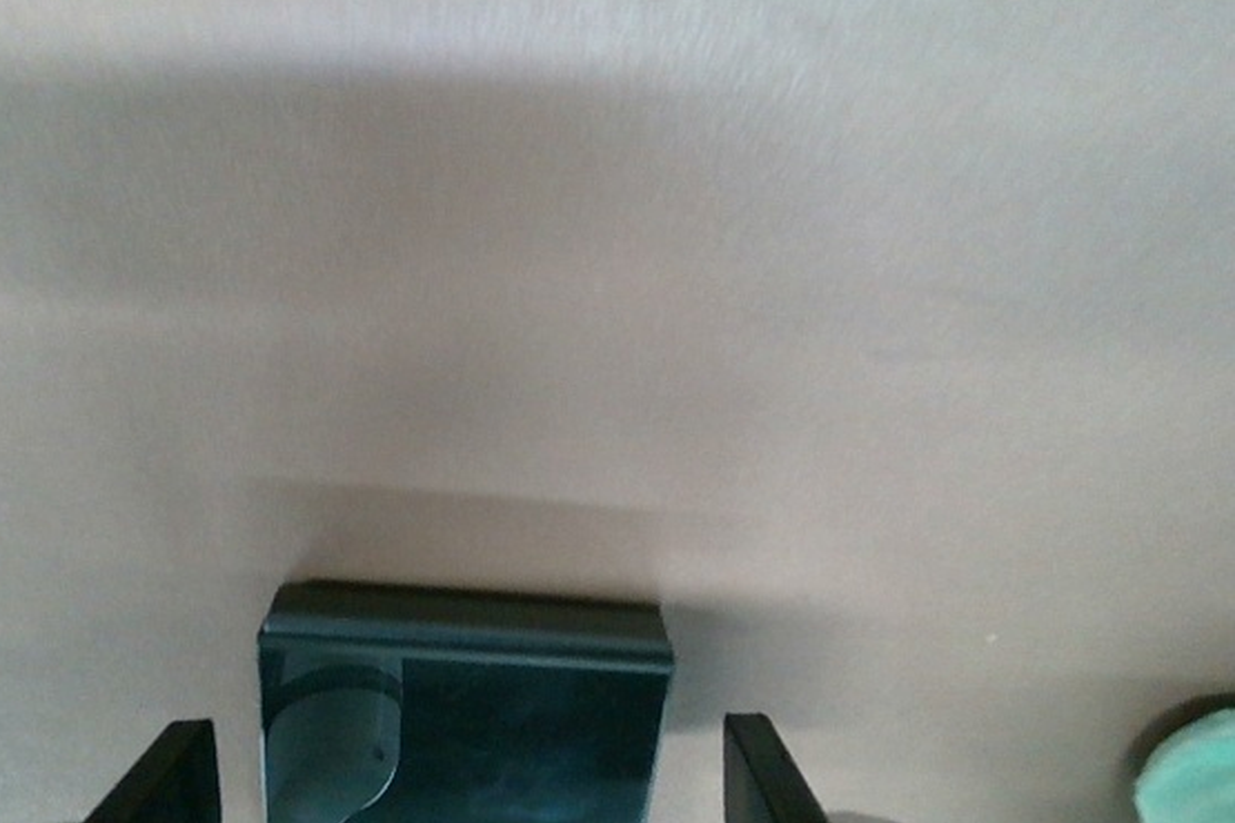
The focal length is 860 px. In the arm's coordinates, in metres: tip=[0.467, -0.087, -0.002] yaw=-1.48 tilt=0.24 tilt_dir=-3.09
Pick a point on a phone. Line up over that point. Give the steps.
Phone: at (461, 775)
Where the gripper would land: (471, 732)
Error right in the picture ≈ -0.002 m
Error up in the picture ≈ 0.004 m
Picture right, in the arm's axes = (cos(yaw), sin(yaw)) = (cos(-1.48), sin(-1.48)) = (0.091, -0.996)
Picture up, in the arm's axes = (-sin(yaw), cos(yaw)) = (0.996, 0.091)
Move = error right * picture right + error up * picture up = -0.002 * (0.091, -0.996) + 0.004 * (0.996, 0.091) = (0.004, 0.002) m
Goal = tip + move = (0.467, -0.087) + (0.004, 0.002) = (0.471, -0.085) m
Distance to move = sqrt(0.004^2 + 0.002^2) = 0.004 m
Lined up to begin with (within 0.02 m)? 0.004 < 0.02, so yes
